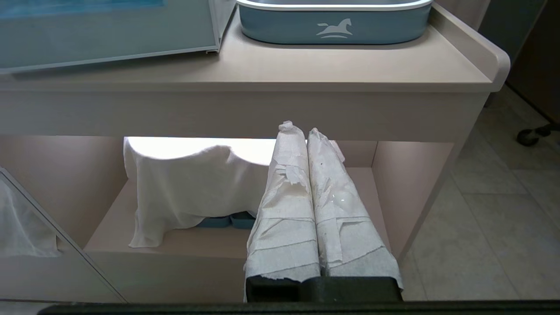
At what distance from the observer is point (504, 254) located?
114.7cm

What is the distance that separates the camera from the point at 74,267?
32.44 inches

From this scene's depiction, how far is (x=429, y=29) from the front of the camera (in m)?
0.50

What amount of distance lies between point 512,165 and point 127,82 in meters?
1.80

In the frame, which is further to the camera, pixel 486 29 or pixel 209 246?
pixel 486 29

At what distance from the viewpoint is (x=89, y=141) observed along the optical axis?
76.0 centimetres

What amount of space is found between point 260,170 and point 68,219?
512 millimetres

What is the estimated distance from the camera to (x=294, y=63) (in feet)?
1.37

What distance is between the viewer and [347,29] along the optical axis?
1.466 feet

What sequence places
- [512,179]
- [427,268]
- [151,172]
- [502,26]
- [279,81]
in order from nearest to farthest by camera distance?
[279,81] < [151,172] < [427,268] < [512,179] < [502,26]

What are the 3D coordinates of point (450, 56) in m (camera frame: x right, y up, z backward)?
(0.255, 0.153, -0.421)

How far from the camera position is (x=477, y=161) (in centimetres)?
149.1

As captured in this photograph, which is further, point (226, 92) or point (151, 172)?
point (151, 172)

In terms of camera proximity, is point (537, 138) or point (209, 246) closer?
point (209, 246)

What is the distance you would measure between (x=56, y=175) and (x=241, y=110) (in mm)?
549

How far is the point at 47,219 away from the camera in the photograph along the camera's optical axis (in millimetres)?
662

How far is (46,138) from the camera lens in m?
0.64

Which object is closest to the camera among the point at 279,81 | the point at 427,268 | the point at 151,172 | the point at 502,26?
the point at 279,81

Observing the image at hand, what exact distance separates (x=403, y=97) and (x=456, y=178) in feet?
4.14

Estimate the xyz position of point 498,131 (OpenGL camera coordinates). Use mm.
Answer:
(1281, 160, -1646)

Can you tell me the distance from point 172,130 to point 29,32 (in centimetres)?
23.4

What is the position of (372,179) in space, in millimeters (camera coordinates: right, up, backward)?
(296, -69, -918)

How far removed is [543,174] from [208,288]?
1.68 meters
